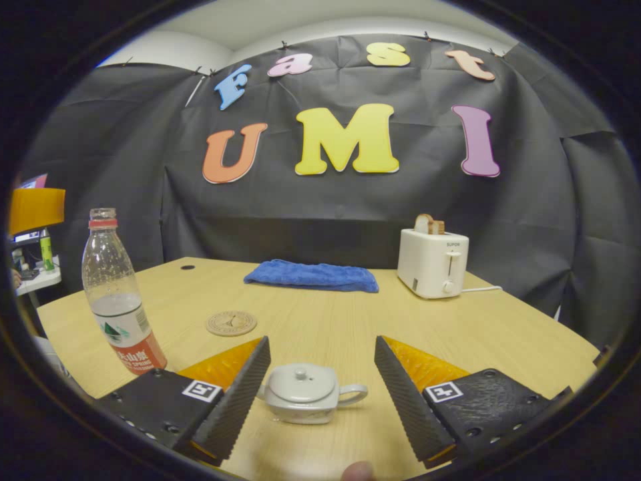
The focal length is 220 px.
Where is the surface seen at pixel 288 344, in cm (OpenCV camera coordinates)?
(-4.9, 17.8, 28.6)

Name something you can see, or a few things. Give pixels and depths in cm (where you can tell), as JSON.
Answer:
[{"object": "wooden table", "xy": [497, 334]}, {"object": "round wooden coaster", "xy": [231, 323], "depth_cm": 33.2}, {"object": "white toaster", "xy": [432, 262], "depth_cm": 43.0}, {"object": "folded blue cloth", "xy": [312, 275], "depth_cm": 57.4}, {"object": "small grey teapot", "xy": [304, 393], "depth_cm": 12.2}]

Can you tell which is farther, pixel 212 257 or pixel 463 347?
pixel 212 257

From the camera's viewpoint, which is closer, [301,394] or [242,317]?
[301,394]

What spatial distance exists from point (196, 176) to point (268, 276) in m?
0.663

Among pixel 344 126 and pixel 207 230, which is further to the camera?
pixel 207 230

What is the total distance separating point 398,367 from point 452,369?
32mm

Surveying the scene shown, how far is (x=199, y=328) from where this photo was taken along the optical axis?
303 millimetres

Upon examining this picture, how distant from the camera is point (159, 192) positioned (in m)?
0.804

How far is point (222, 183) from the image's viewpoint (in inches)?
31.34

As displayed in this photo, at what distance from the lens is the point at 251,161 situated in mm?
765

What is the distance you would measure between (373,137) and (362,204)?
27.4 cm

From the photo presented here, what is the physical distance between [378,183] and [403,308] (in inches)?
17.55

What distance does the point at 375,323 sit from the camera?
0.353 meters

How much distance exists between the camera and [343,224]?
697 millimetres

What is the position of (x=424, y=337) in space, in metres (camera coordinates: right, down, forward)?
(0.172, 0.181, 0.287)

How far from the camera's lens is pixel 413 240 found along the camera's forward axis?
0.512 m

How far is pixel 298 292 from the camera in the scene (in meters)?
0.515
